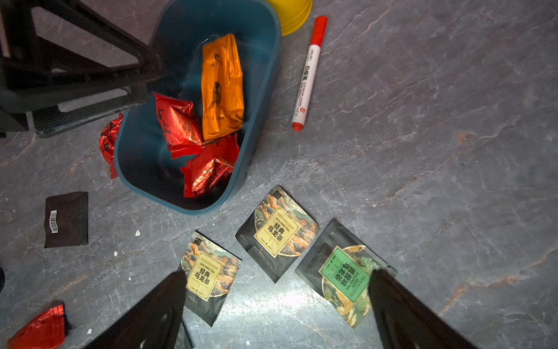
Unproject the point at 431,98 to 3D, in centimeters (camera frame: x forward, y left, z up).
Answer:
(24.4, -18.7, 8.7)

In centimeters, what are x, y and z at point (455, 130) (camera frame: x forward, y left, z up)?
(23.7, -20.9, 4.8)

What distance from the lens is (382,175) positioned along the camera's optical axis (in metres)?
0.247

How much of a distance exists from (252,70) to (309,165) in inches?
5.99

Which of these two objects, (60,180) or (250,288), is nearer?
(250,288)

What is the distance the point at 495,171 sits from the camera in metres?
0.227

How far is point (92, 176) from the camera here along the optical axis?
0.322 meters

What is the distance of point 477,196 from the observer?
0.750ft

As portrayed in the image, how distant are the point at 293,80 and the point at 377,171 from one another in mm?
160

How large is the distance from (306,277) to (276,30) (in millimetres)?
272

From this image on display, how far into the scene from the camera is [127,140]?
0.805 ft

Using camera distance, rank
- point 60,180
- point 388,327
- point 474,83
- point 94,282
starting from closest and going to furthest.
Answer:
1. point 388,327
2. point 474,83
3. point 94,282
4. point 60,180

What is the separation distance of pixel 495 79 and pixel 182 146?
389 millimetres

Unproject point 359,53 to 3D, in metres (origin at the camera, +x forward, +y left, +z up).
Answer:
(0.262, -0.107, 0.150)

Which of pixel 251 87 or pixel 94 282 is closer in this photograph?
pixel 251 87

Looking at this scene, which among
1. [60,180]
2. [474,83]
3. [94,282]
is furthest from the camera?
[60,180]

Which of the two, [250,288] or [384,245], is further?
[250,288]

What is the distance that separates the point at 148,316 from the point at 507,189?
1.110 ft

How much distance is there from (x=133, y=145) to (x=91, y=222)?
0.555ft

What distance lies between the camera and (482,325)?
219mm

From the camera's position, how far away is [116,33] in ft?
0.385

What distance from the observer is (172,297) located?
85 millimetres

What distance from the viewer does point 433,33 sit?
249 millimetres
